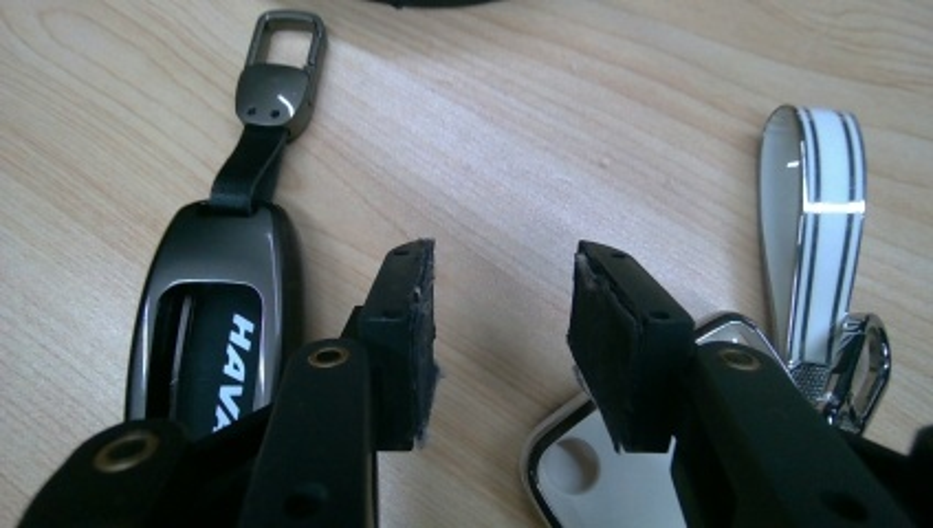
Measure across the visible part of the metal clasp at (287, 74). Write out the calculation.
Real span ~ 2.0 cm
Endpoints: (246, 66), (317, 80)
Span in the image = sqrt((317 - 246)**2 + (80 - 66)**2) = 72 px
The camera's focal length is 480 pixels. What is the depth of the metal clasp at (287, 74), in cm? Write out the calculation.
Distance = focal length * real span / span in the image = 480 * 2.0 / 72 = 13.3 cm
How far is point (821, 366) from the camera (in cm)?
11.9
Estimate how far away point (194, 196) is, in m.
0.138
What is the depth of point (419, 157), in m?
0.143
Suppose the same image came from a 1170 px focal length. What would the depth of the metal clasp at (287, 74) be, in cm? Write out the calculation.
Distance = focal length * real span / span in the image = 1170 * 2.0 / 72 = 32.5 cm
